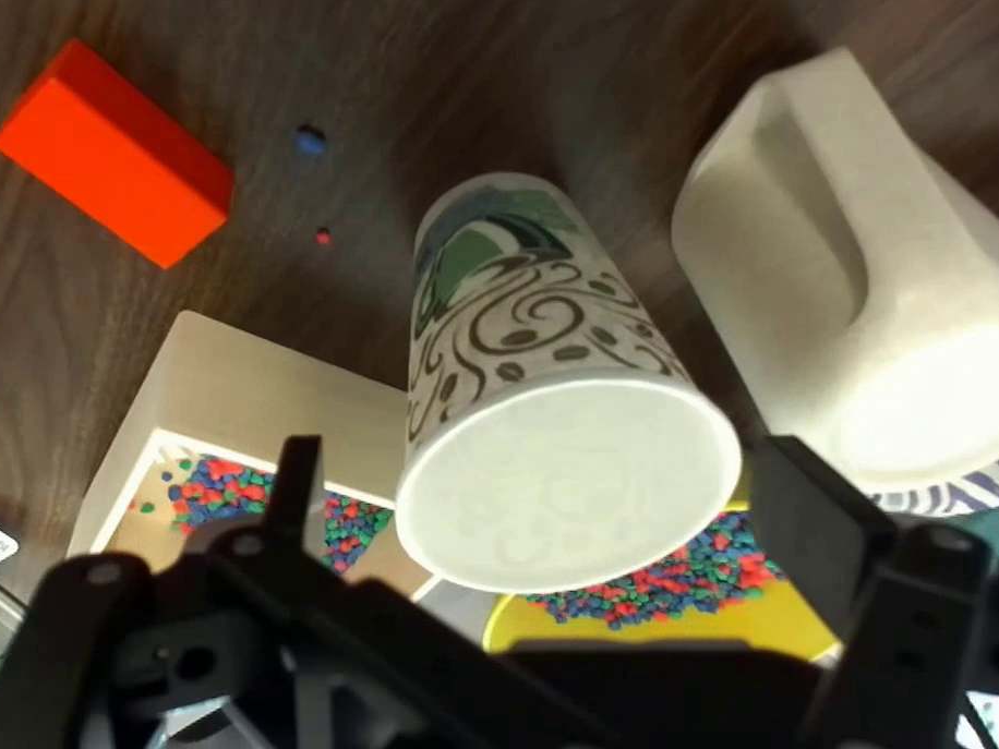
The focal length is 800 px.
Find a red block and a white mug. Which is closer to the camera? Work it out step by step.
Red block: at (115, 156), depth ≈ 22.0 cm
White mug: at (878, 280), depth ≈ 19.3 cm
Depths: 19.3 < 22.0
Answer: white mug
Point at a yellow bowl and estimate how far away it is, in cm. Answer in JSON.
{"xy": [670, 617], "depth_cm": 42.4}
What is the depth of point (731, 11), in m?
0.237
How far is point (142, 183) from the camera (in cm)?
22.6
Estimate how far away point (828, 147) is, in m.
0.204
